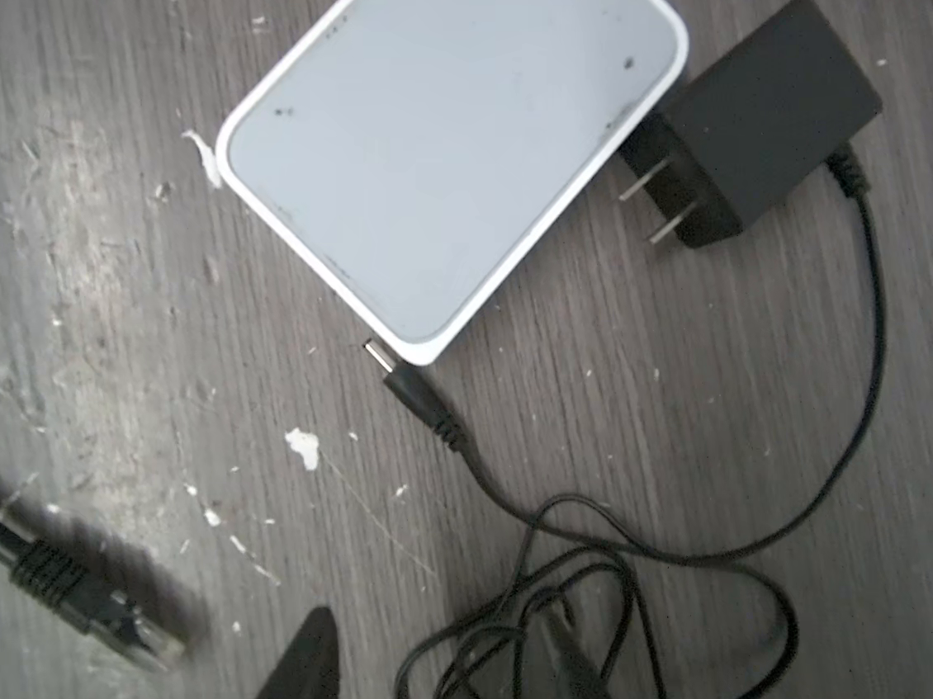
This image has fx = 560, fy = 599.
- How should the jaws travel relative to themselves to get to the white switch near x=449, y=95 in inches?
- 0.2in right, 2.9in up and 3.1in forward.
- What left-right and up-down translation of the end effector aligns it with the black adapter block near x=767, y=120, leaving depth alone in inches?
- 3.2in right and 2.7in up.
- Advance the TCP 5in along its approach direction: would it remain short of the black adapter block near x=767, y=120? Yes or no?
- No.
